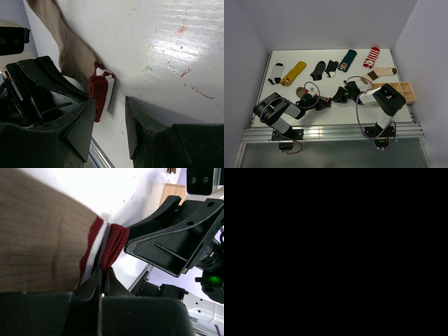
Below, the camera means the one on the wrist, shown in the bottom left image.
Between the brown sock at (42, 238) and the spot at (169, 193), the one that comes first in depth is the brown sock at (42, 238).
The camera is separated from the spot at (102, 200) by 14 centimeters.
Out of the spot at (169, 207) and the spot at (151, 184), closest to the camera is the spot at (169, 207).
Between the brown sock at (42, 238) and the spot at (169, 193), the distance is 39 centimeters.
